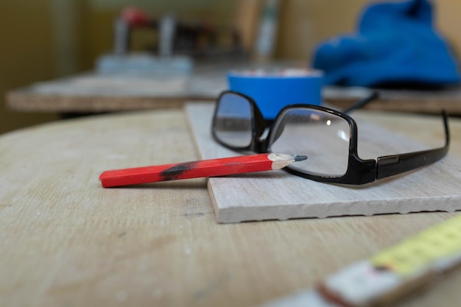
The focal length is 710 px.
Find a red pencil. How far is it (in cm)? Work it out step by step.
Location: (198, 169)
Edge pixels: (99, 180), (305, 157)
Span in the image = √((305 − 99)² + (180 − 157)²) = 207 px
Physical span ≈ 12.6 cm
Depth = focal length × physical span ÷ span in the image = 710 × 12.6 ÷ 207 = 43.2 cm
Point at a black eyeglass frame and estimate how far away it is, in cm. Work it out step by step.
Location: (355, 161)
Edge pixels: (213, 124), (445, 154)
Span in the image = √((445 − 213)² + (154 − 124)²) = 234 px
Physical span ≈ 13.9 cm
Depth = focal length × physical span ÷ span in the image = 710 × 13.9 ÷ 234 = 42.2 cm
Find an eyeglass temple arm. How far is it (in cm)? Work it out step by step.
Location: (412, 157)
Edge pixels: (376, 174), (449, 140)
Span in the image = √((449 − 376)² + (174 − 140)²) = 81 px
Physical span ≈ 4.9 cm
Depth = focal length × physical span ÷ span in the image = 710 × 4.9 ÷ 81 = 43.0 cm
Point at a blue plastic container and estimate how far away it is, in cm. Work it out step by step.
Location: (278, 87)
Edge pixels: (229, 86), (321, 89)
Span in the image = √((321 − 229)² + (89 − 86)²) = 92 px
Physical span ≈ 7.5 cm
Depth = focal length × physical span ÷ span in the image = 710 × 7.5 ÷ 92 = 57.9 cm
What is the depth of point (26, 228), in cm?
37.6
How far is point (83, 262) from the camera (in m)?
0.344
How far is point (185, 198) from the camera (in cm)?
41.7
